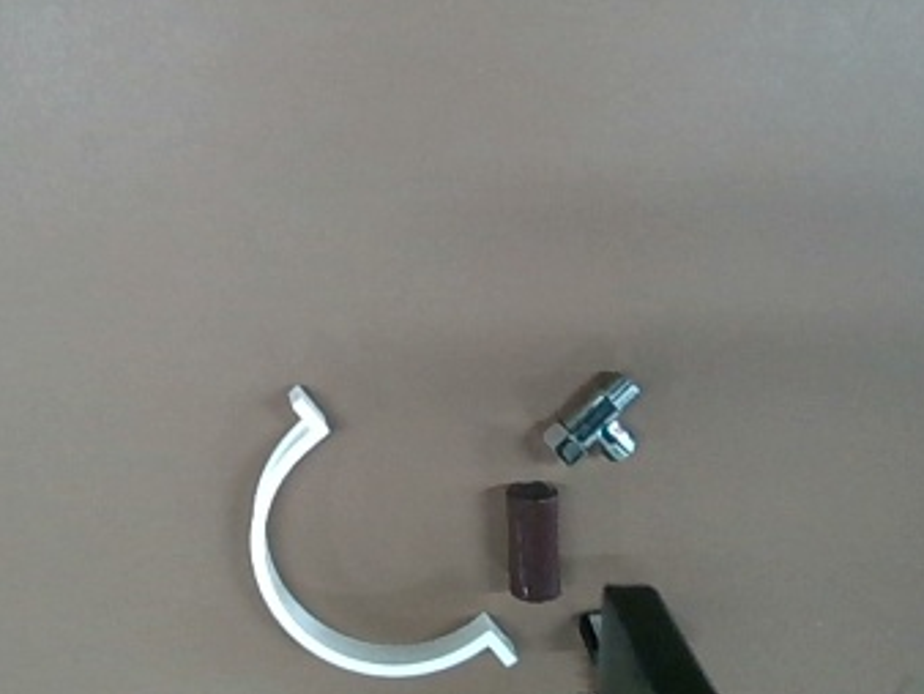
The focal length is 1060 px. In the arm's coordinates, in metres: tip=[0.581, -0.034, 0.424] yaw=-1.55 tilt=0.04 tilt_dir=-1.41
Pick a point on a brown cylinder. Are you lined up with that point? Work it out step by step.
Brown cylinder: pixel (531, 504)
Where the gripper would land: (305, 293)
Error right in the image: about 0.122 m
Error up in the image: about -0.118 m
Image right, in the arm's axes = (cos(yaw), sin(yaw)) = (cos(-1.55), sin(-1.55)) = (0.021, -1.000)
Image up, in the arm's axes = (-sin(yaw), cos(yaw)) = (1.000, 0.021)
Move = error right * image right + error up * image up = 0.122 * (0.021, -1.000) + (-0.118) * (1.000, 0.021) = (-0.115, -0.124) m
Goal = tip + move = (0.581, -0.034) + (-0.115, -0.124) = (0.466, -0.158) m
Length of the move = sqrt((-0.115)^2 + (-0.124)^2) = 0.169 m
Lined up (within 0.02 m)? 0.169 >= 0.02, so no
